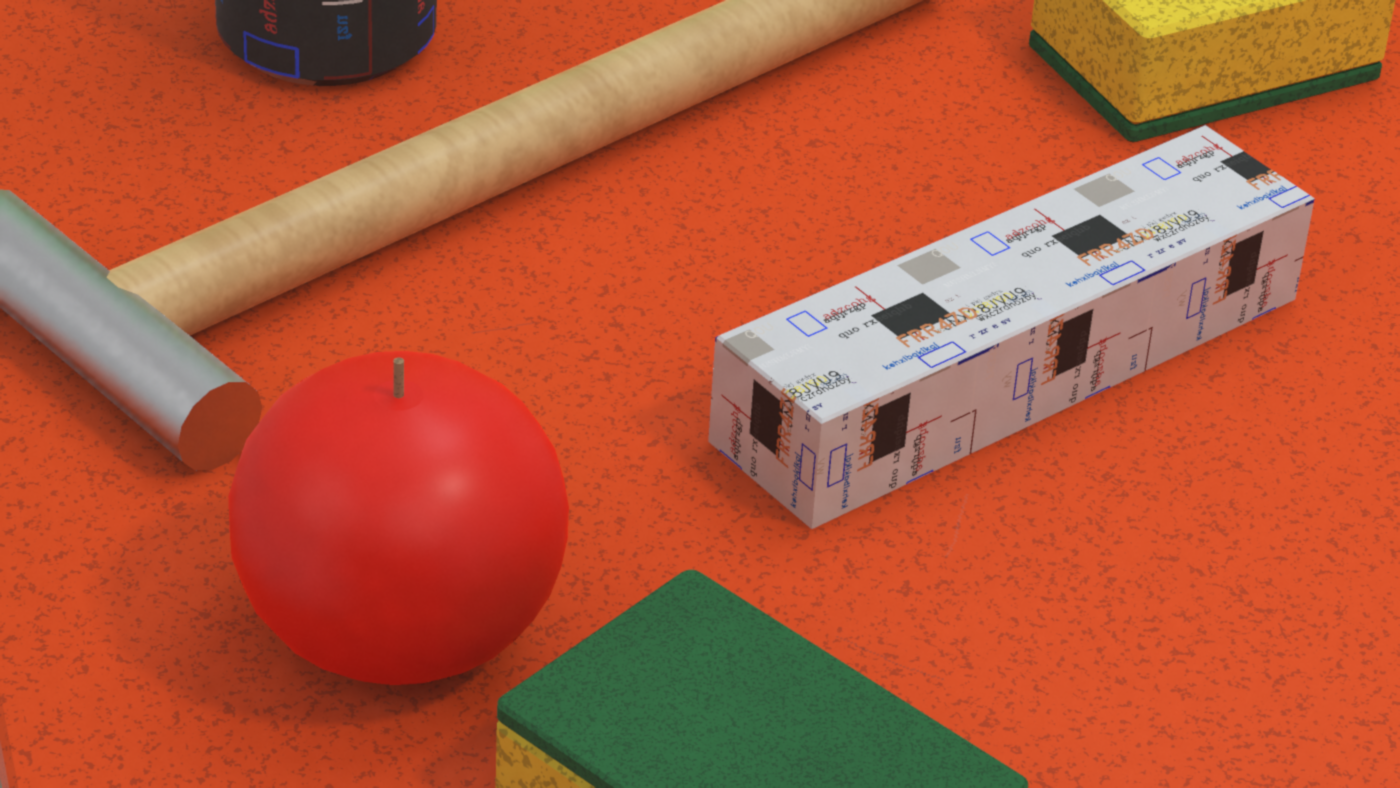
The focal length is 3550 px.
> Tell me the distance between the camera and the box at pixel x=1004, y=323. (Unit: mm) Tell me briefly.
That's 938 millimeters.
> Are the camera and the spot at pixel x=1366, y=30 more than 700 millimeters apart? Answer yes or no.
yes
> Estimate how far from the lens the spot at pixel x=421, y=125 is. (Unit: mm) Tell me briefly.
Depth: 1062 millimeters.
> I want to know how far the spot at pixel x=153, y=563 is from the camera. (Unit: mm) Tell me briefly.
901 millimeters.
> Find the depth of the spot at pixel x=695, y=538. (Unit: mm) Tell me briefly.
Roughly 919 millimeters from the viewpoint.
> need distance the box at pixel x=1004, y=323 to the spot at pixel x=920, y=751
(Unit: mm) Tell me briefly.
Just about 160 millimeters.
